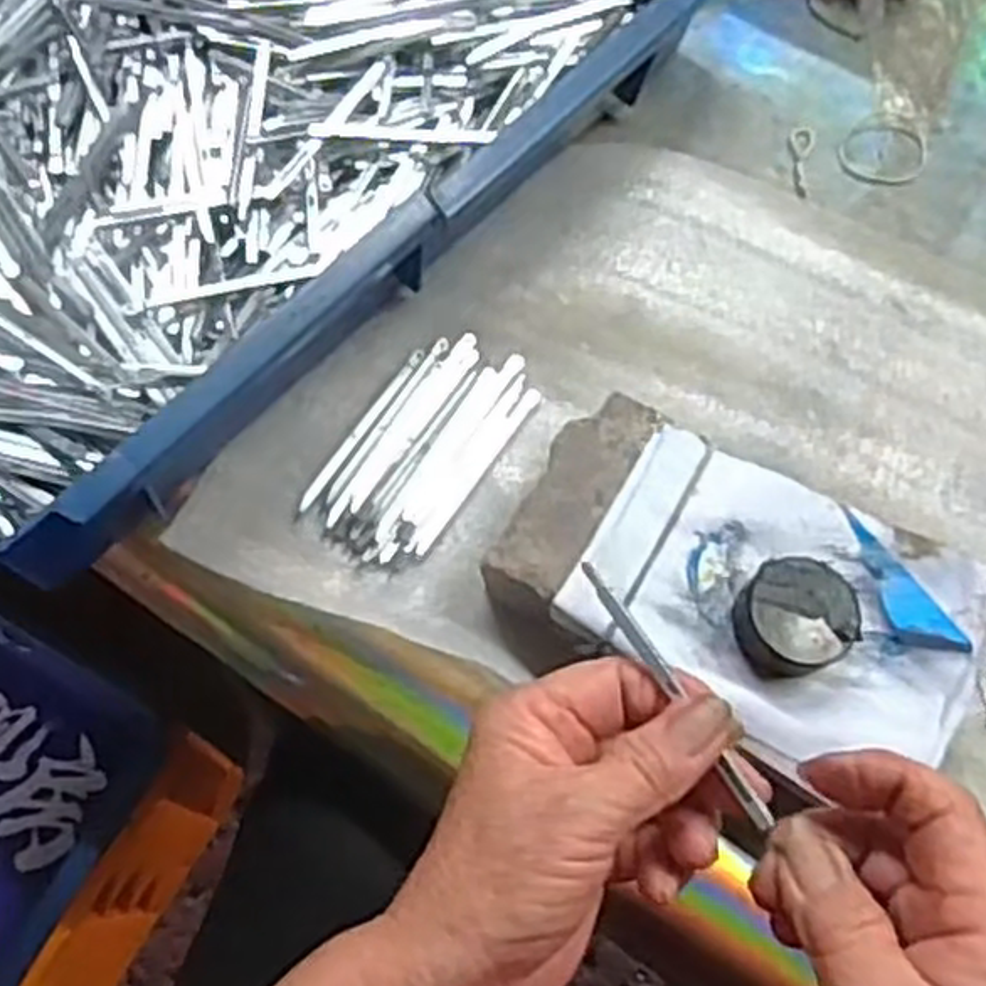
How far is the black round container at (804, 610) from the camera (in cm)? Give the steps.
Edge pixels: (730, 617), (862, 617)
Actual size ≈ 4.7 cm
Size in the image = 862 - 730 = 132 px
Focal length ≈ 1100 px
Distance from the camera = focal length × actual size / size in the image = 1100 × 4.7 / 132 = 39.2 cm
